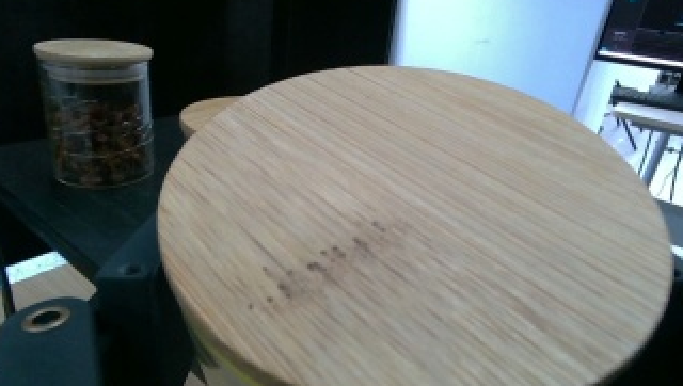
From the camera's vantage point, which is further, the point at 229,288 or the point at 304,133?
the point at 304,133

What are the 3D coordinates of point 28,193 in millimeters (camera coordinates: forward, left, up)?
(284, 195, 0)

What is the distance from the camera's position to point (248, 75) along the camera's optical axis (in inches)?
63.30

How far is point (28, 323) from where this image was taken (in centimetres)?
7.1

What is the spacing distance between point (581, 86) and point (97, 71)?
161.4 centimetres

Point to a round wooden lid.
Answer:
(417, 244)

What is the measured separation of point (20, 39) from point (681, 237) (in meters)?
2.055

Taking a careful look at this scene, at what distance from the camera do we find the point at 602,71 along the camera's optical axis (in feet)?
5.379

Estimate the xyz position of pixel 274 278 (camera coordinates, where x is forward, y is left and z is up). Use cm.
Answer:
(6.3, 0.9, -1.2)

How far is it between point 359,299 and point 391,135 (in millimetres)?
39

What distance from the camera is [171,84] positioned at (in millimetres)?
1419

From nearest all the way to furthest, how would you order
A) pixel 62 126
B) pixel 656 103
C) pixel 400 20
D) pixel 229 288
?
pixel 229 288 → pixel 62 126 → pixel 656 103 → pixel 400 20

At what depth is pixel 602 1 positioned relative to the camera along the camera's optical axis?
56.80 inches

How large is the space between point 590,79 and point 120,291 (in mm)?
1779

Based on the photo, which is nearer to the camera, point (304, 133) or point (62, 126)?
point (304, 133)

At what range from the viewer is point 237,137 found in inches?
3.50

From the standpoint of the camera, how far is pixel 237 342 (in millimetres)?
56

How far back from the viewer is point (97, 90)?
278mm
